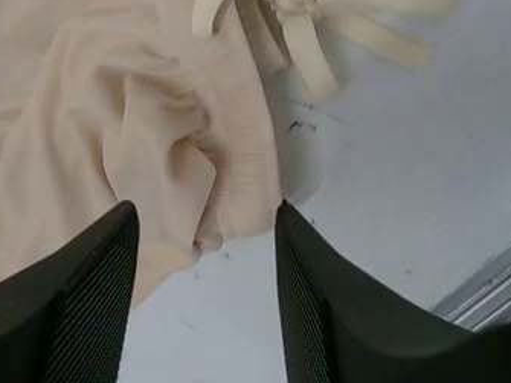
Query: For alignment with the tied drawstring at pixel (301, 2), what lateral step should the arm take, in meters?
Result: Right: 0.04m
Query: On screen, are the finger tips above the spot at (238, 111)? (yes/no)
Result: No
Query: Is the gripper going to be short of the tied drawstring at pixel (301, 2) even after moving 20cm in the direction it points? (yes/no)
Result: No
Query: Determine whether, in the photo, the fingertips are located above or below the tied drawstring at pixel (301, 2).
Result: Below
